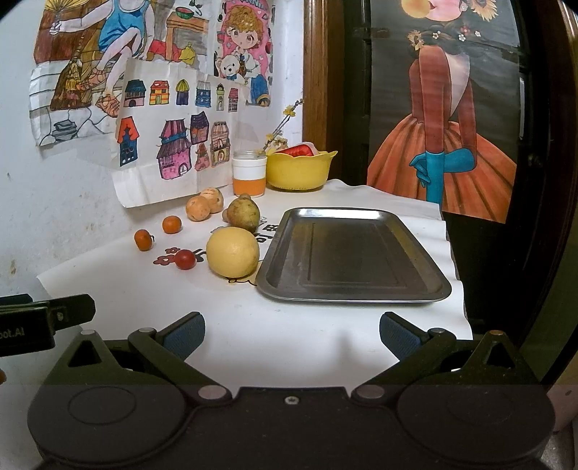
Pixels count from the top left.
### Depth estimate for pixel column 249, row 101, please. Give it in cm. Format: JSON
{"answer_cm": 62.4}

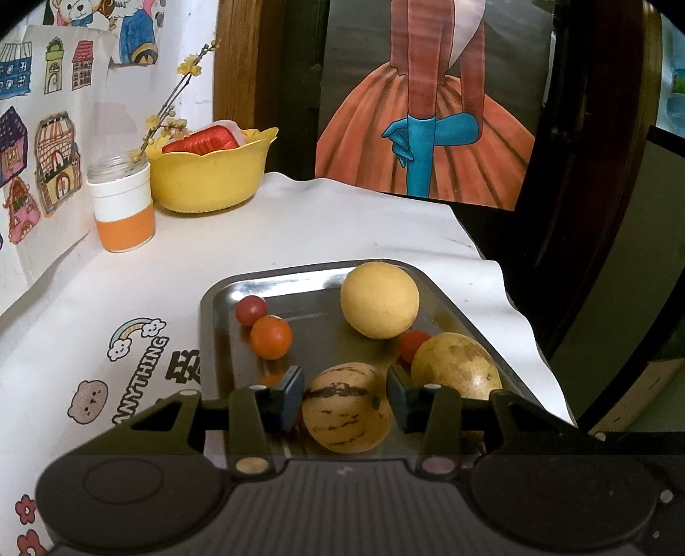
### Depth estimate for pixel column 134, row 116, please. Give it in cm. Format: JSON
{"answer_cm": 32.6}

